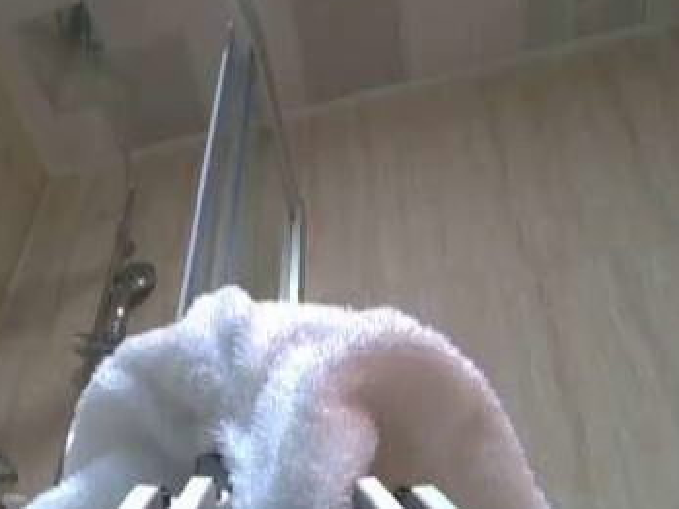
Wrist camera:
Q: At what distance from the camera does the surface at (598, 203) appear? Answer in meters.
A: Its depth is about 1.51 meters.
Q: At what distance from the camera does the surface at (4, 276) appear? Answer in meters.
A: Its depth is about 1.66 meters.
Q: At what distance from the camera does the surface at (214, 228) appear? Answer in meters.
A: Its depth is about 1.06 meters.
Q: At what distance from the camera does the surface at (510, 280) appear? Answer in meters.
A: Its depth is about 1.43 meters.
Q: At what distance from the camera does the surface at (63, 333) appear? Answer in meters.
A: Its depth is about 1.54 meters.
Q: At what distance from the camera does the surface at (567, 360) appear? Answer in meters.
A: Its depth is about 1.31 meters.
